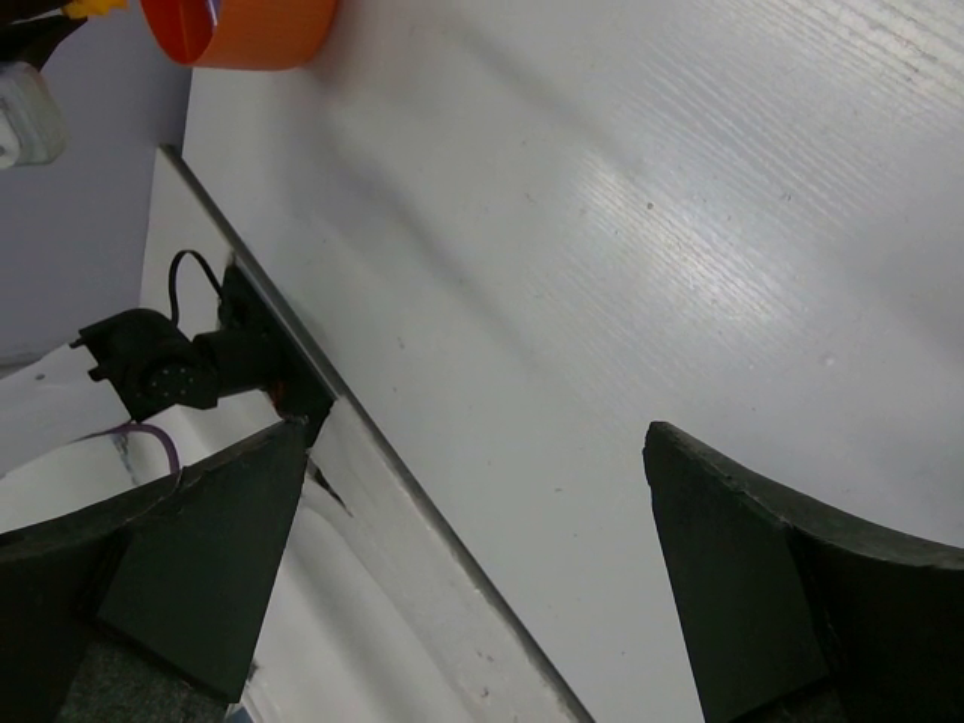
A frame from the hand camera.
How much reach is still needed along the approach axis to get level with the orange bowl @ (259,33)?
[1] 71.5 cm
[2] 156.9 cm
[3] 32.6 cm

[3]

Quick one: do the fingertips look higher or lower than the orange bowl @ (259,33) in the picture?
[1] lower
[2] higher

[1]

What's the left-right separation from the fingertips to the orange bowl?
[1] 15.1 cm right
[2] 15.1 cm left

[2]

